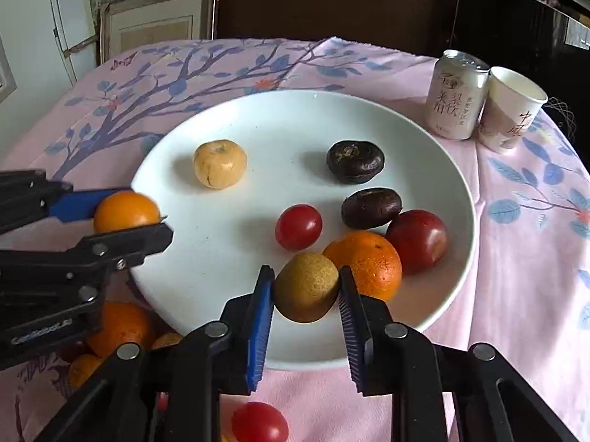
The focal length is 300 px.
Input: Someone wants to drag the paper cup to the dark brown wrinkled fruit @ (x=372, y=207). Do they drag it right or left in the picture?
Output: Left
Input: When the paper cup is moved over to the orange @ (x=372, y=259), does it end up farther from the camera or closer to it?
Output: Closer
Input: Would the gripper, opening to 1 cm, be wide enough for the dark brown wrinkled fruit @ (x=372, y=207)? Return a boolean.
Output: False
Input: Imagine someone sliding the paper cup over to the orange @ (x=372, y=259). Right or left, in the image?
Output: Left
Input: In image coordinates, must the white plate @ (x=223, y=240) move up or down to reach the paper cup?
Output: Up
Input: Measured from the camera's view, what's the offset of the white plate @ (x=223, y=240) from the dark brown wrinkled fruit @ (x=372, y=207) in left/right, up/down and forward/back?
Output: Left by 10.2 cm / down by 2.4 cm / forward by 1.4 cm
